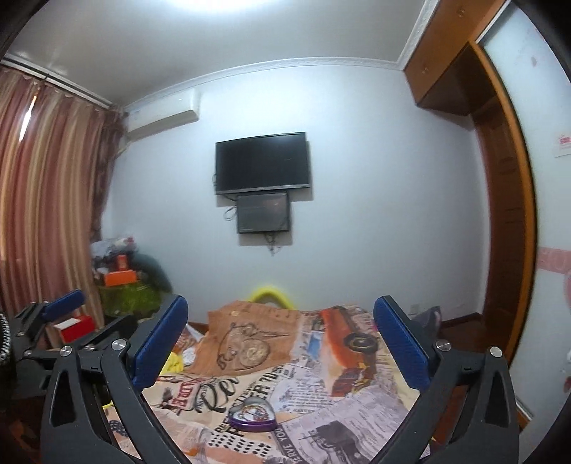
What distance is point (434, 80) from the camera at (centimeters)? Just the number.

104.9

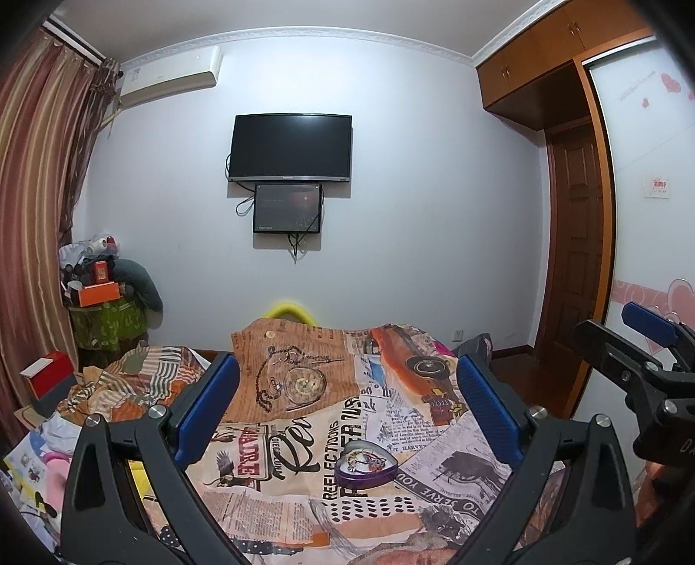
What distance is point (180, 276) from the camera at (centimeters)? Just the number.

149.6

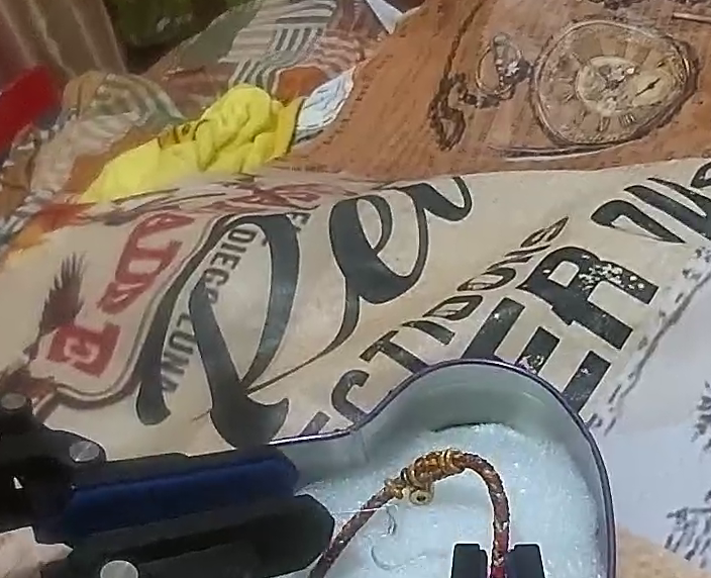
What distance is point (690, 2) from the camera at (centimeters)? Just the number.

42.4

